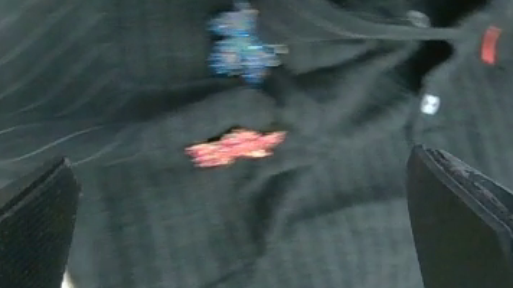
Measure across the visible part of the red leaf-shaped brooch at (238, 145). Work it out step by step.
Physical size ≈ 4.8 cm
Opposite edges: (187, 155), (286, 136)
Size in the image = √((286 − 187)² + (155 − 136)²) = 101 px
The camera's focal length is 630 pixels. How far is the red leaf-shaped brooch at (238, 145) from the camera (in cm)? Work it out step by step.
Distance = focal length × physical size ÷ size in the image = 630 × 4.8 ÷ 101 = 29.9 cm
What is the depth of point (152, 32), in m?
0.288
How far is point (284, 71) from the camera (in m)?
0.297
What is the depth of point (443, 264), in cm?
12.0
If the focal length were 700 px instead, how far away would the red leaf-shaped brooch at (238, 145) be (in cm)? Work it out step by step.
Distance = focal length × physical size ÷ size in the image = 700 × 4.8 ÷ 101 = 33.3 cm
